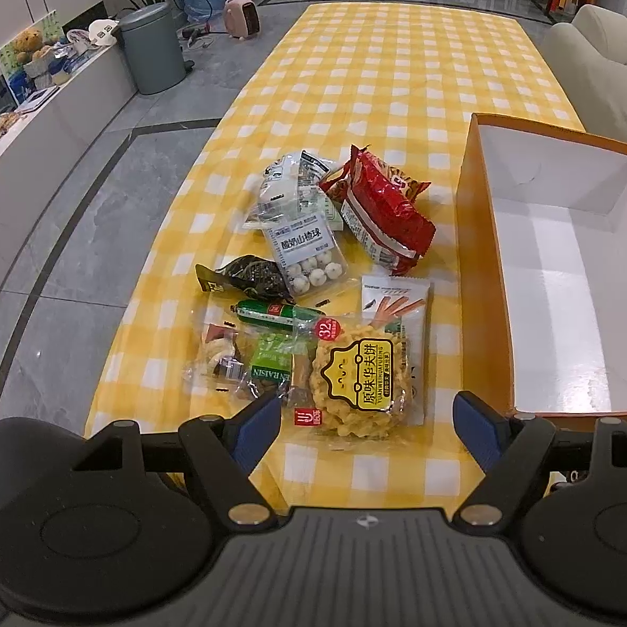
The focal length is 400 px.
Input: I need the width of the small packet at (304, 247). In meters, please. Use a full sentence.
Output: In reality, the small packet at (304, 247) is 0.058 m wide.
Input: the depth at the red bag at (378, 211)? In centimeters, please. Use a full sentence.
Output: The distance from the camera to the red bag at (378, 211) is 34.7 cm.
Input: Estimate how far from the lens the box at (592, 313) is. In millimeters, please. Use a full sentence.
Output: Along the camera's viewing axis, the box at (592, 313) is 364 mm out.
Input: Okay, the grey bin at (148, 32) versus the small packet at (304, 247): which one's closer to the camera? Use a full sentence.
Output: Checking the grey bin at (148, 32) against the small packet at (304, 247), the one with less depth is the small packet.
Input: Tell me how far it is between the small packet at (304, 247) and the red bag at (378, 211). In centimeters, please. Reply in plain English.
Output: Straight-line distance, the small packet at (304, 247) to the red bag at (378, 211): 7.9 cm.
